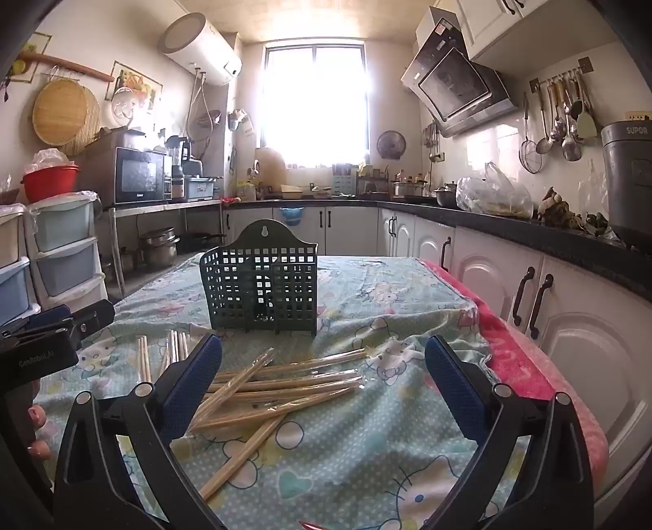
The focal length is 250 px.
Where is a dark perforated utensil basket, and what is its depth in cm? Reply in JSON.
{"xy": [259, 280], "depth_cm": 36.1}
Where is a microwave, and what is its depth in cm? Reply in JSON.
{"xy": [125, 175], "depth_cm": 80.0}
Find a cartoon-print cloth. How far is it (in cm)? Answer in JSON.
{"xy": [374, 457], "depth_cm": 16.1}
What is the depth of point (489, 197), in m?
0.592
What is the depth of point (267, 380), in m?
0.267
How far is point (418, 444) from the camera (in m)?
0.169
